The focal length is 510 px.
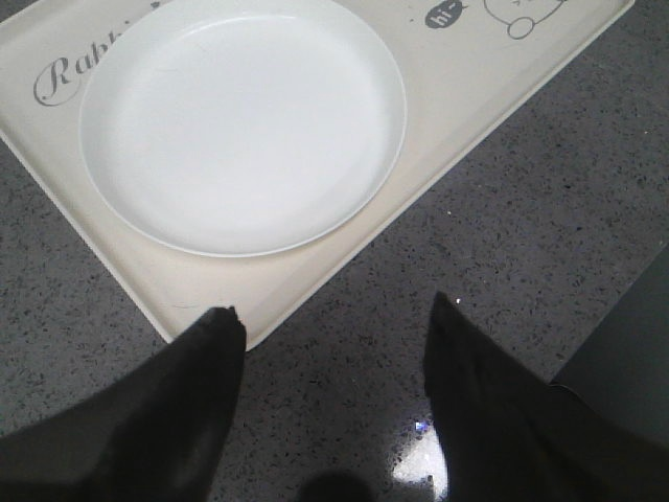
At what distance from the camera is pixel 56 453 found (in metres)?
0.065

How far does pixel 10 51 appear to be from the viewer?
0.332 meters

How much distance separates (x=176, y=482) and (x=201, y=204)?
215 mm

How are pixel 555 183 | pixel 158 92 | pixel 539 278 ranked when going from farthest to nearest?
pixel 158 92, pixel 555 183, pixel 539 278

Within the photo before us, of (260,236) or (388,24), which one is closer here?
(260,236)

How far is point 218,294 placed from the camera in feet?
0.882

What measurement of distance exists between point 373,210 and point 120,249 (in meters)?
0.139

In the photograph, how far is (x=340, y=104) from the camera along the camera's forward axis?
312 mm

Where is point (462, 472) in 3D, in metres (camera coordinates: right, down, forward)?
(0.024, 0.047, 0.099)

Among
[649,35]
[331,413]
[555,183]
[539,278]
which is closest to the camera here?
[331,413]

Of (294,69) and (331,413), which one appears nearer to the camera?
(331,413)

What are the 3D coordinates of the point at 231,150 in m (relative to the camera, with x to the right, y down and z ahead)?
(-0.061, -0.046, 0.301)

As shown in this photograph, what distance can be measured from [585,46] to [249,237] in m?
0.242

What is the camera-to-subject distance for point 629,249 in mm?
280

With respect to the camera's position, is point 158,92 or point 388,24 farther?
point 388,24

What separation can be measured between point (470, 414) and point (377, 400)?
16.4cm

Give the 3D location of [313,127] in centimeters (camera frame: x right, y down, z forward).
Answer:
(-1.3, -6.0, 30.7)

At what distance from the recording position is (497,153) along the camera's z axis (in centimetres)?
30.4

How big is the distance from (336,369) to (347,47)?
0.195 m

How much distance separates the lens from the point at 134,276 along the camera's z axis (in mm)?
271

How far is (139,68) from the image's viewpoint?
31.8 centimetres

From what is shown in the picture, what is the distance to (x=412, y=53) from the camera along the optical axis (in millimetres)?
330

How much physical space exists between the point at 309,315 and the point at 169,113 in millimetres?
151
